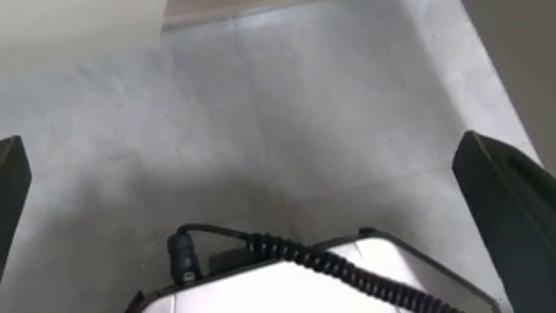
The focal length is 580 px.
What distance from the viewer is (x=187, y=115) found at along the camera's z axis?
743mm

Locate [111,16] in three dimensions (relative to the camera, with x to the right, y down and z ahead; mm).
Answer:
(-156, -131, 525)

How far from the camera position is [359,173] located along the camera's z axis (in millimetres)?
796

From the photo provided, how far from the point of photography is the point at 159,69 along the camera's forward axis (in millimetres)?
738

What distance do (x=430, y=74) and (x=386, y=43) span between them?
77mm

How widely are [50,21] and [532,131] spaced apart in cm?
54.5

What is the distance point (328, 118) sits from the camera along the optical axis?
795 millimetres

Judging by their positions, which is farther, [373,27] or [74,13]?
[373,27]

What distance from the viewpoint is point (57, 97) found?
696 mm

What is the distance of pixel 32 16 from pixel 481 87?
628mm

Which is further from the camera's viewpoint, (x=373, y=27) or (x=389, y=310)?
(x=373, y=27)

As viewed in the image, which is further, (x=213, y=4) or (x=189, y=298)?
(x=213, y=4)

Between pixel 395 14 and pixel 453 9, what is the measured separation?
8.9 cm

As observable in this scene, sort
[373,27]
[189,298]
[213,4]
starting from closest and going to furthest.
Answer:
1. [189,298]
2. [213,4]
3. [373,27]

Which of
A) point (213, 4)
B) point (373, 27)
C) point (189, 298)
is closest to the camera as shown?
point (189, 298)

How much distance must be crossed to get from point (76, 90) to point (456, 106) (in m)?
0.522

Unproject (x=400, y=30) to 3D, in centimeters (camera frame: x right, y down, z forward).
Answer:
(16.6, -17.5, 83.6)

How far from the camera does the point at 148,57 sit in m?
0.735

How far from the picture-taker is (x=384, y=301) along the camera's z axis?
0.523 m

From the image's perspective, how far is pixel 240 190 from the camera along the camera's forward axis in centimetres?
75.0

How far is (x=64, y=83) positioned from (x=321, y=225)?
0.381m

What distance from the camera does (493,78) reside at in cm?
86.5

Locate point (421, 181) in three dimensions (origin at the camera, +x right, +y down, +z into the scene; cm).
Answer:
(19.3, 3.6, 81.7)
